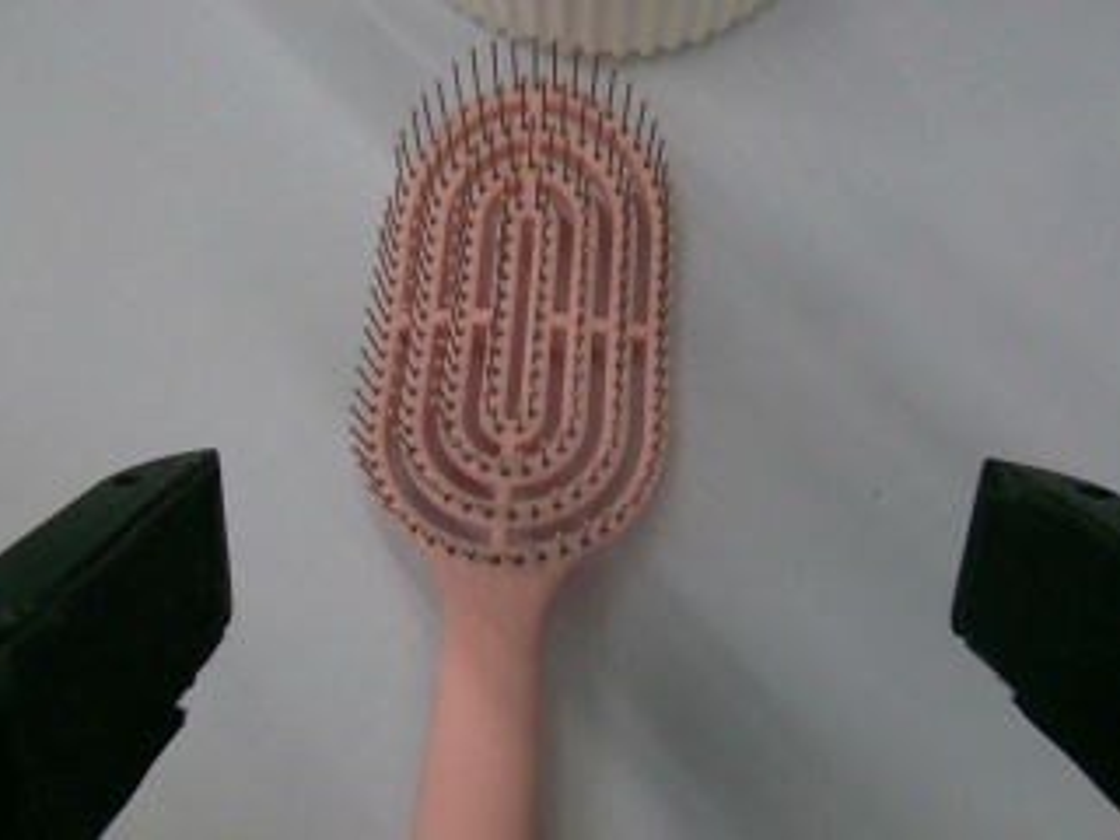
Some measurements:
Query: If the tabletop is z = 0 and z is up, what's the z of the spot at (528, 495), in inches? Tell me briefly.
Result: Its height is 0.6 inches.
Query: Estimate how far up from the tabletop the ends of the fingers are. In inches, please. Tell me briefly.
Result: The drop is 2.7 inches.
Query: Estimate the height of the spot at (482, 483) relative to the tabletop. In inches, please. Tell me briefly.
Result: It's 0.6 inches up.
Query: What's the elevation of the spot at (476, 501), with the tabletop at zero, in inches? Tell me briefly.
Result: It's 0.7 inches up.
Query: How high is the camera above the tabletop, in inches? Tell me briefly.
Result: It's 7.1 inches up.
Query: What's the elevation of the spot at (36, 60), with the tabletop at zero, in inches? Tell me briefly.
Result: Its height is 0.0 inches.
